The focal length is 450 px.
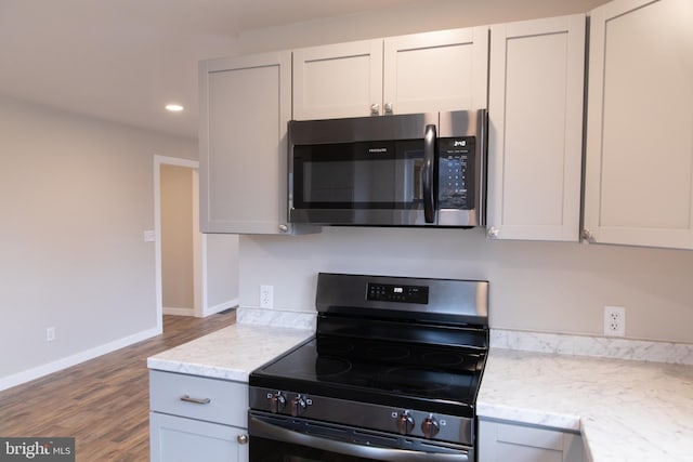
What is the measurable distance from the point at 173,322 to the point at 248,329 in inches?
160

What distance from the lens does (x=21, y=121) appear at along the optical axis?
3.65m

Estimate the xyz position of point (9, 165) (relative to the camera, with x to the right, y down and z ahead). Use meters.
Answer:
(-2.68, -0.52, 3.56)

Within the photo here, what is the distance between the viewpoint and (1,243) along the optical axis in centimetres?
350

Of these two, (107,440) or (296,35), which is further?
(107,440)

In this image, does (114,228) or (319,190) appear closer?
(319,190)

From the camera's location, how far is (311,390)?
1.45 metres

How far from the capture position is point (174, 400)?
5.43 ft

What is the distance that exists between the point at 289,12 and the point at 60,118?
3.02 m

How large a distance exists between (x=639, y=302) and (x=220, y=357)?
1.61 m

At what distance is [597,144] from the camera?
4.78 feet

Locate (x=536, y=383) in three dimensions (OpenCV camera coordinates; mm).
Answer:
(616, 495, 1455)

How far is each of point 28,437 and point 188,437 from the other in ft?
6.32

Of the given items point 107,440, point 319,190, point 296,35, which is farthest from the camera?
point 107,440

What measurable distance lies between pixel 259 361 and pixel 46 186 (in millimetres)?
3286

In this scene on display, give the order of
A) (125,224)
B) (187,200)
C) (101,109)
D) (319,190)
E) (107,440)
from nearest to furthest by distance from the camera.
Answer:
(319,190), (107,440), (101,109), (125,224), (187,200)

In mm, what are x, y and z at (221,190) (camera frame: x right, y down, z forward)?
(-549, -176, 1969)

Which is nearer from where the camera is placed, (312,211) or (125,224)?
(312,211)

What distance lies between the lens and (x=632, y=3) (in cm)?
135

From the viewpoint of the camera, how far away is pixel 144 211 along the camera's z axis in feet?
16.0

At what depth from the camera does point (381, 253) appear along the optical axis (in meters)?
2.04

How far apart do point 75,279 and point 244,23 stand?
3186mm

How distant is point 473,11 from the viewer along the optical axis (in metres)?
1.88
